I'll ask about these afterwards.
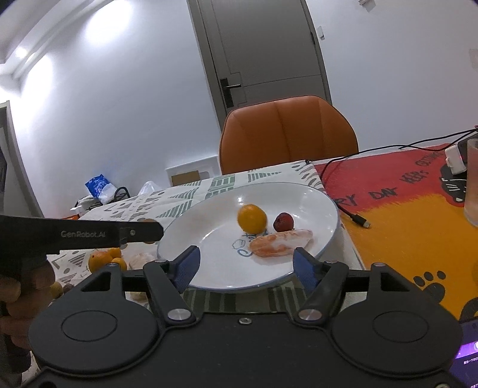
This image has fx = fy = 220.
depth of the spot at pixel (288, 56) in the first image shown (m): 1.42
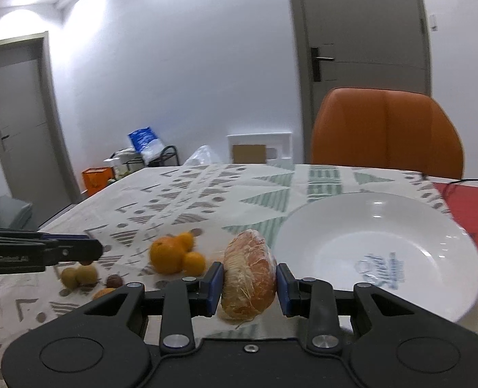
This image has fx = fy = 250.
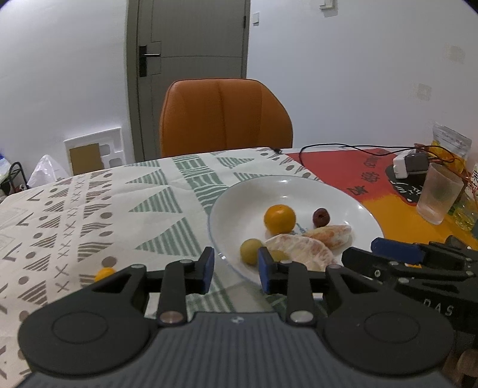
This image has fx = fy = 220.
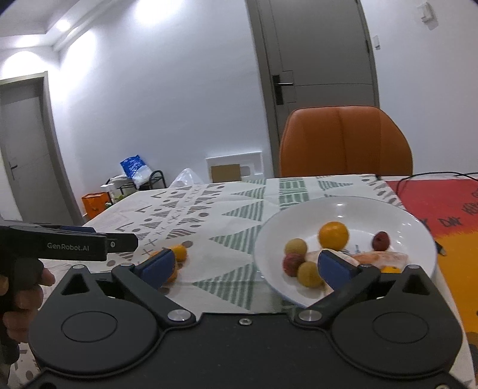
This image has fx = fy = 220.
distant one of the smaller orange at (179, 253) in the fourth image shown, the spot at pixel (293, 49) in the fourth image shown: spot at pixel (293, 49) in the fourth image shown
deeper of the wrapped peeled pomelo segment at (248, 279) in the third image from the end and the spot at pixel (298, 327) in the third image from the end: spot at pixel (298, 327) in the third image from the end
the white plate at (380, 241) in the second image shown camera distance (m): 0.25
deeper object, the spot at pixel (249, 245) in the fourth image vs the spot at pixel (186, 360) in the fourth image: spot at pixel (249, 245) in the fourth image
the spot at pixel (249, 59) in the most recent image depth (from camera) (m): 1.45
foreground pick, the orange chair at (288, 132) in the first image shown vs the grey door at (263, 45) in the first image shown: orange chair
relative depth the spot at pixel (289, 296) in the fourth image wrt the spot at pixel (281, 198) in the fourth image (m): -0.25
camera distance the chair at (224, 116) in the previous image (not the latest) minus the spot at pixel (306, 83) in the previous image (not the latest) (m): -0.28
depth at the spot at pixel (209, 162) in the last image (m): 1.81
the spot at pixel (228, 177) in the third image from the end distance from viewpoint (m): 0.49
